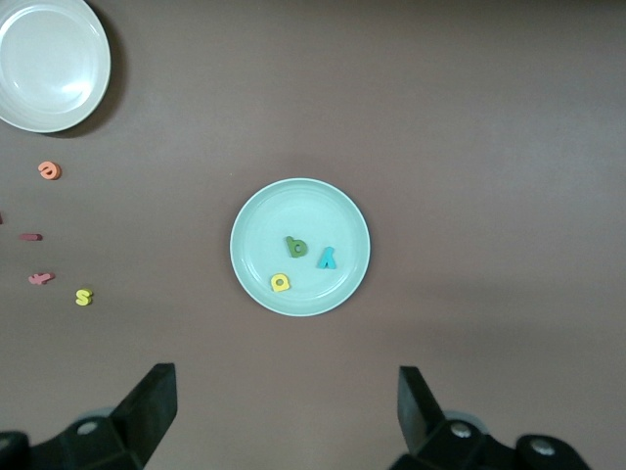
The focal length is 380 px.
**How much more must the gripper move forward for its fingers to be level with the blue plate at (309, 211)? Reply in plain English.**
I'd say 39.5 cm.

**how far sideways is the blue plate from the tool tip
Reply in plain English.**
Best guess: 0.6 cm right.

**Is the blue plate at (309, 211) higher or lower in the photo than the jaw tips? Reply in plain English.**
The blue plate at (309, 211) is higher in the photo.

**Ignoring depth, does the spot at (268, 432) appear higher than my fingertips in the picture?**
No.

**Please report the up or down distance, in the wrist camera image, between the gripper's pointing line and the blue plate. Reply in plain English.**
Shift 5.1 cm up to line up.

